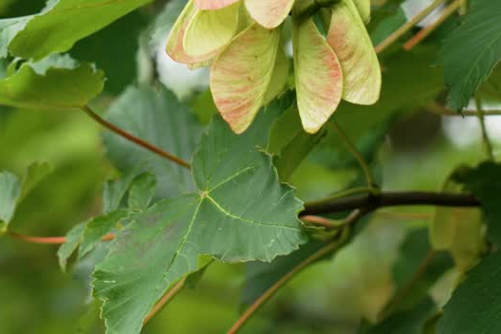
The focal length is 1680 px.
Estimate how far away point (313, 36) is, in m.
0.445
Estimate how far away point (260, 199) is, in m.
0.473
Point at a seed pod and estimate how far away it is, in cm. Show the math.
Position in the image: (314, 74)
Edges: (307, 14), (321, 127)
Size in pixels = sqrt((321 - 307)**2 + (127 - 14)**2) = 114 px
Real size ~ 3.0 cm
Depth = focal length * real size / size in pixels = 1680 * 3.0 / 114 = 44.2 cm
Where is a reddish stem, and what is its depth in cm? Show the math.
Position in the image: (135, 139)
Edges: (81, 109), (191, 166)
Size in pixels = sqrt((191 - 81)**2 + (166 - 109)**2) = 124 px
Real size ~ 4.0 cm
Depth = focal length * real size / size in pixels = 1680 * 4.0 / 124 = 54.2 cm
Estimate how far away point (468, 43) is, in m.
0.487
